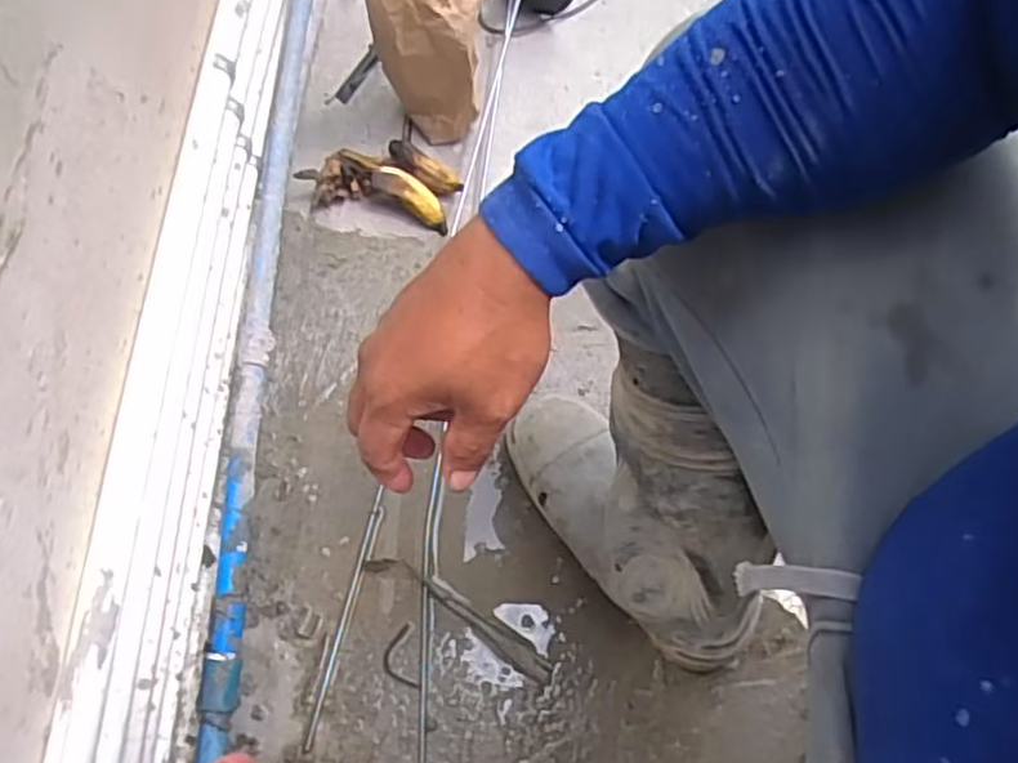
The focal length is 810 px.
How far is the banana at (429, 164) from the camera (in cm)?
93.1
